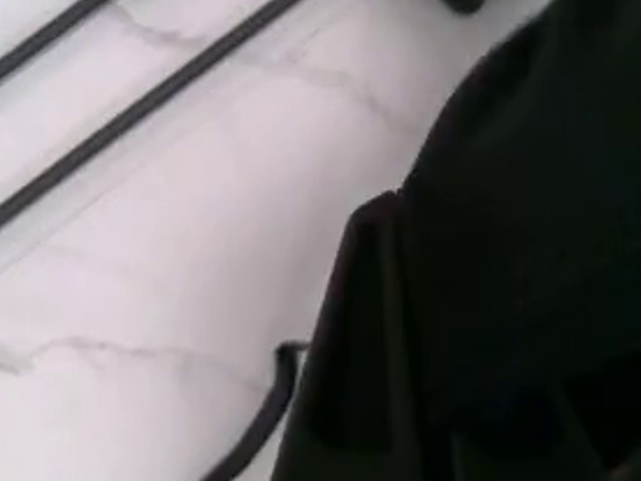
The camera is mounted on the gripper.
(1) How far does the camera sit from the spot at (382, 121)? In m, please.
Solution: It's roughly 0.821 metres from the lens.
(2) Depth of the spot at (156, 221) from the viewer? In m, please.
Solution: I'd say 0.820 metres.
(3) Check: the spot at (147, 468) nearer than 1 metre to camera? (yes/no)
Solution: Yes
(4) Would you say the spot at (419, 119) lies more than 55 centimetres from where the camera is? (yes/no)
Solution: Yes
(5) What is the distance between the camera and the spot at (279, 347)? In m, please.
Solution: It's 0.721 metres away.
